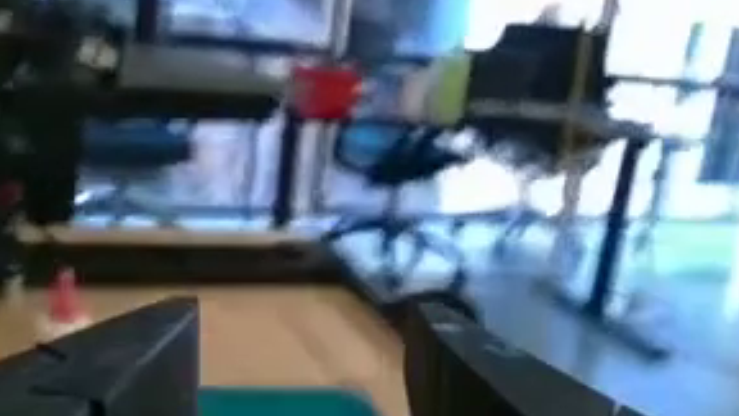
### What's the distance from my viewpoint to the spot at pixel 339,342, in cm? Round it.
The camera is 69 cm from the spot at pixel 339,342.

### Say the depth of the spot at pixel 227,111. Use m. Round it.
The camera is 1.15 m from the spot at pixel 227,111.

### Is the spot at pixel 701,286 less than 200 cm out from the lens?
No

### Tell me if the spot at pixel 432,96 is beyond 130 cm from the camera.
Yes

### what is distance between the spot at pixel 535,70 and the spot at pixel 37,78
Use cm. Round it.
That's roughly 262 cm.

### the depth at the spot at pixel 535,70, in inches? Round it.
It's roughly 118 in from the lens.

